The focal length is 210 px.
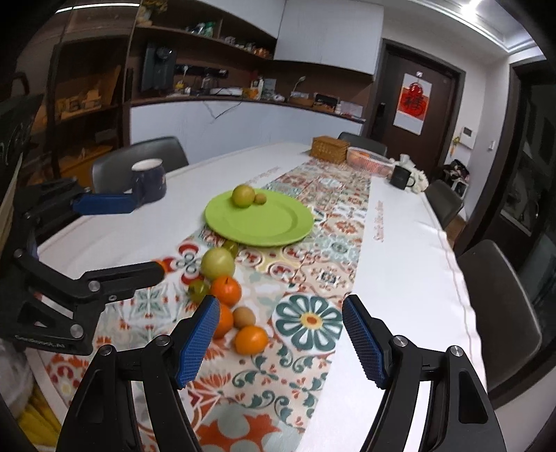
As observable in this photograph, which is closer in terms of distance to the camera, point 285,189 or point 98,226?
point 98,226

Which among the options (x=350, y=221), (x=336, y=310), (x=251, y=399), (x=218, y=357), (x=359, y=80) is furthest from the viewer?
(x=359, y=80)

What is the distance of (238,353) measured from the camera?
0.209 m

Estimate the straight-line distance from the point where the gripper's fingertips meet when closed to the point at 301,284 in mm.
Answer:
186

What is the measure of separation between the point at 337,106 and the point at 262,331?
2246mm

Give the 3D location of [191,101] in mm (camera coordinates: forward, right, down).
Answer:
(995, -528, -816)

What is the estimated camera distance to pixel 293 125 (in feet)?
6.277

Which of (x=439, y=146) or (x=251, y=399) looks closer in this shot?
(x=251, y=399)

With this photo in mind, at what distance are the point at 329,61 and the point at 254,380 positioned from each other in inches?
87.07

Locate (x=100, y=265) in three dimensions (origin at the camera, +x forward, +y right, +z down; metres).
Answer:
(0.255, -0.295, 0.043)

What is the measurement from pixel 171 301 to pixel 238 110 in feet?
5.208

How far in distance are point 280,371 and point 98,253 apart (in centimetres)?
34.9

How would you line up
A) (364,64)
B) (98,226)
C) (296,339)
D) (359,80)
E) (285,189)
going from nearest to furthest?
(296,339) < (98,226) < (285,189) < (364,64) < (359,80)

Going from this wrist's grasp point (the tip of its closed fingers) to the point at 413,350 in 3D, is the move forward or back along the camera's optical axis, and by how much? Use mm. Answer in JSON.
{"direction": "back", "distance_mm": 65}

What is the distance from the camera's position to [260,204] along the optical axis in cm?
47.5

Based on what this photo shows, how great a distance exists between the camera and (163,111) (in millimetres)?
860

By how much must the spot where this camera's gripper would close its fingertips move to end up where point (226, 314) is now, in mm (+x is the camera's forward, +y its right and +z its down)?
(82, -58, 42)

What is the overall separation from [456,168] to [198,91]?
2.412m

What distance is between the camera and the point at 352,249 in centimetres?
40.2

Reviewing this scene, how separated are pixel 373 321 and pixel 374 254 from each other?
346mm

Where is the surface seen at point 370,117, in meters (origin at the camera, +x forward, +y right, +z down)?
(1.824, 0.925, -1.266)

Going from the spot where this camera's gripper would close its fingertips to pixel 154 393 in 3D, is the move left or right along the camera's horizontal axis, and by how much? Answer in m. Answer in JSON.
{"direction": "left", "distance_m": 0.041}

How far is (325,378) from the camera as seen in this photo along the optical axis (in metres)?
0.197

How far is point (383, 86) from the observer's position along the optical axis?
1686mm

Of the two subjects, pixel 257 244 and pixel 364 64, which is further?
pixel 364 64

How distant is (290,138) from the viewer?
1995mm

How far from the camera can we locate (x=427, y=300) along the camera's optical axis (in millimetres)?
312
